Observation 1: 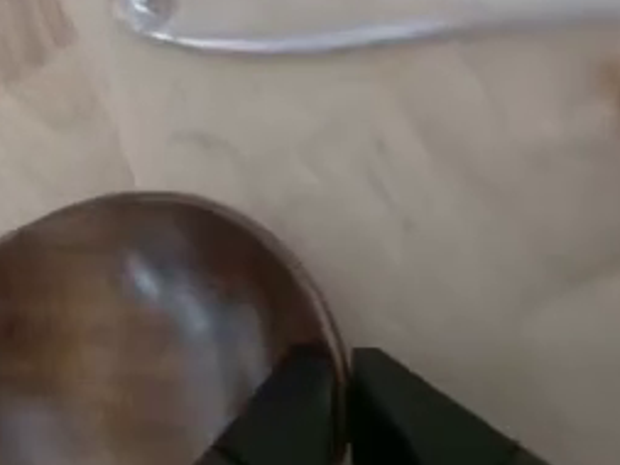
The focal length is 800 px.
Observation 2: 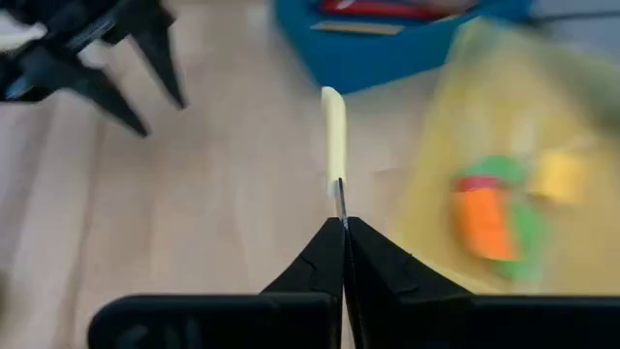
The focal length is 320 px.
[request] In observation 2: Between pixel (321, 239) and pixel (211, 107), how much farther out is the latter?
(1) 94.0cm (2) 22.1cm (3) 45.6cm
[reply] (2)
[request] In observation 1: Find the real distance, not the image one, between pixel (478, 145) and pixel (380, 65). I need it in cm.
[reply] 2.0cm
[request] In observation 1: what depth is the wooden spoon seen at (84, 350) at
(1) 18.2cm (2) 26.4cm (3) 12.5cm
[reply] (3)
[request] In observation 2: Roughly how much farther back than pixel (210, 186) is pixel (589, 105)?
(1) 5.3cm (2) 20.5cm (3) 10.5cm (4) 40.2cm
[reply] (1)
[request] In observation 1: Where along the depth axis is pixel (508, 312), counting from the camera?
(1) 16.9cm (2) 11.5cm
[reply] (2)
